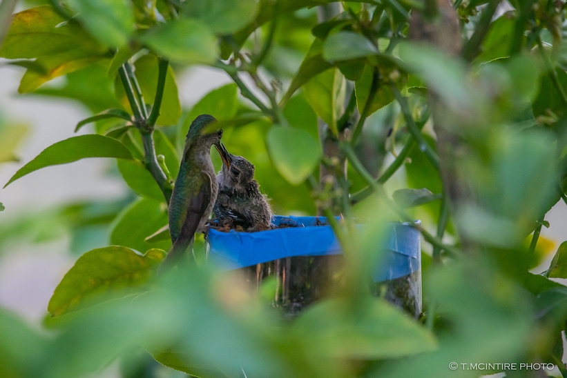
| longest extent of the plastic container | 121 millimeters |
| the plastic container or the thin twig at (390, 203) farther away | The plastic container |
